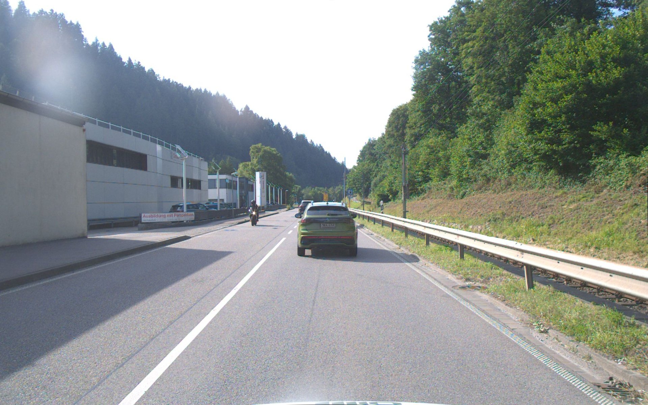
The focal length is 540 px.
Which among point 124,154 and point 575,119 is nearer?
point 575,119

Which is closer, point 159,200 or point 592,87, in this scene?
point 592,87

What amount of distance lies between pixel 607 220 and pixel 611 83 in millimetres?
8536

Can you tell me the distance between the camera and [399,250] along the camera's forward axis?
1781 centimetres

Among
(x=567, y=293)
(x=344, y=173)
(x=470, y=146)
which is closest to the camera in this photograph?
(x=567, y=293)

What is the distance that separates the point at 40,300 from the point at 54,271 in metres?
2.69

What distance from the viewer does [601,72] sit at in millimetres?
28404

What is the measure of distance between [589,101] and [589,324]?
2552 centimetres

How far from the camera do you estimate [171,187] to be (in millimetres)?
58360

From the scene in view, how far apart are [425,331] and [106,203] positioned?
38.1 meters

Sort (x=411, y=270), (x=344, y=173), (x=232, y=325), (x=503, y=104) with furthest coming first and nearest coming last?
(x=344, y=173)
(x=503, y=104)
(x=411, y=270)
(x=232, y=325)

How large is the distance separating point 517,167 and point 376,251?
25.9 meters

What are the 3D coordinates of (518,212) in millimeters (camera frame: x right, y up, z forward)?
(11029, -728, 31681)

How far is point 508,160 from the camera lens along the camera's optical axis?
42.3 meters

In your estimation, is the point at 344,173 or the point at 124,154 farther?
the point at 344,173

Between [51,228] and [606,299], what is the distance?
54.8 feet

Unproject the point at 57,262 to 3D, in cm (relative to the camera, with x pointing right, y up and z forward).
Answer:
(-625, -139, 1255)

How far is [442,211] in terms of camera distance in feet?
167

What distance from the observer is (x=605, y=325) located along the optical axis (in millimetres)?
6154

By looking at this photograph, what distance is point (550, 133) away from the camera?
101 feet

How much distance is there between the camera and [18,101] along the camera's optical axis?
1596 centimetres

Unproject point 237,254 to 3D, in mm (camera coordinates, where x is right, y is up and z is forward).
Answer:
(-2710, -1550, 16100)

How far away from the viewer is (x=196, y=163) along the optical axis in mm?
69117
